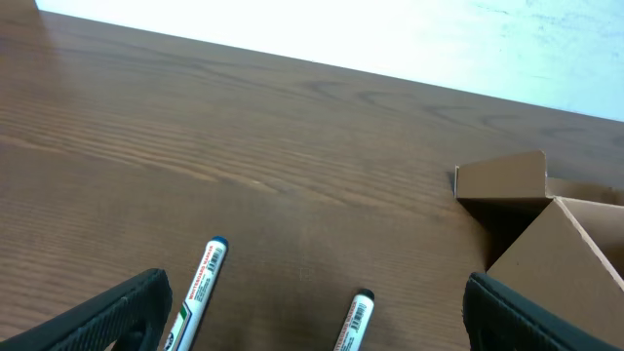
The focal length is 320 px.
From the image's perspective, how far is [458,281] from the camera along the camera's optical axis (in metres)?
0.278

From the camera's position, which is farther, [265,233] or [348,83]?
[348,83]

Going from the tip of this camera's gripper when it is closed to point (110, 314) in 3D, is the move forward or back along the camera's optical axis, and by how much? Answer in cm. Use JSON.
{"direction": "back", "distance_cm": 2.5}

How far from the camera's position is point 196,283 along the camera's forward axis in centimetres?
22.5

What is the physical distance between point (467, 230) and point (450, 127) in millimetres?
208

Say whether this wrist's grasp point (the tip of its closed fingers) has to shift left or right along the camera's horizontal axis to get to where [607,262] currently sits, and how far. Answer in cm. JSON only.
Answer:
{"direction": "right", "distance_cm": 16.8}

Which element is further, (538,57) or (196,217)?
(538,57)

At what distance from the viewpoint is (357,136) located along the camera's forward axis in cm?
42.2

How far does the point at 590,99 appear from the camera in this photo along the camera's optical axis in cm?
56.7

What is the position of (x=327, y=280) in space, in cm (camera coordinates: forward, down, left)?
(25.9, 8.5, -1.0)

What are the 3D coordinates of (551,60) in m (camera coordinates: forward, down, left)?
(0.528, -0.195, -0.399)

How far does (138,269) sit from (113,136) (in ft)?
0.600

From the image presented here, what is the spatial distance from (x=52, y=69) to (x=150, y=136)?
0.214 meters

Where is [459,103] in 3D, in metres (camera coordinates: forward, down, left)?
(0.543, -0.125, -0.249)

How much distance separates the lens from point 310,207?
31.6cm

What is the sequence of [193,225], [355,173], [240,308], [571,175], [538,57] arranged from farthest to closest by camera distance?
1. [538,57]
2. [571,175]
3. [355,173]
4. [193,225]
5. [240,308]

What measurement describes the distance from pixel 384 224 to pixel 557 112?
1.626 feet

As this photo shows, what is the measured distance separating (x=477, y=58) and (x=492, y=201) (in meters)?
0.345

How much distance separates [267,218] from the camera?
29.7cm

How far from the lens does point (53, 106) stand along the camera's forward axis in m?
0.371

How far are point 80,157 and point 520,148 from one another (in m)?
0.561

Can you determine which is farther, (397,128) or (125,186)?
(397,128)

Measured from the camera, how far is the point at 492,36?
51.3cm

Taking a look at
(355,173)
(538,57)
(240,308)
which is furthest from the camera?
(538,57)

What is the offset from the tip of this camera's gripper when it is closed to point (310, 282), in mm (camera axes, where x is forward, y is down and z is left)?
(161, 52, 3)

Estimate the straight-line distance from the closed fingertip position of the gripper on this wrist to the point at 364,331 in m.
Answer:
0.149

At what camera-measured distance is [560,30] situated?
49.8cm
